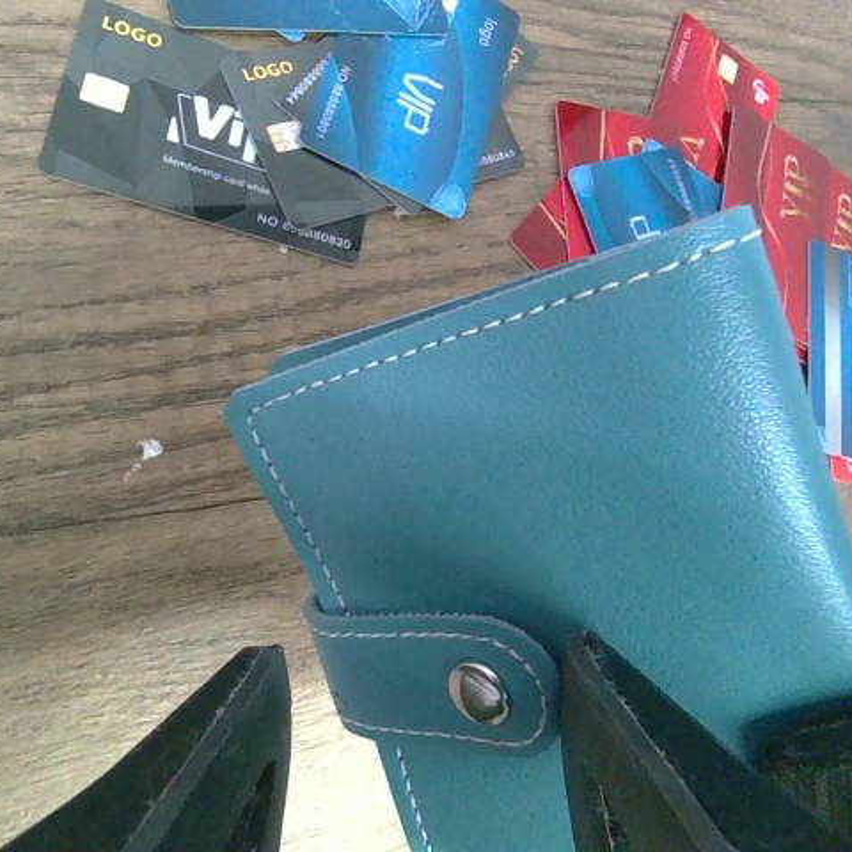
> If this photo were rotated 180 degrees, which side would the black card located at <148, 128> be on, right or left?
Right.
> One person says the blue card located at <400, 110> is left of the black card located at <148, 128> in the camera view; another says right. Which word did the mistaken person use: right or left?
Left.
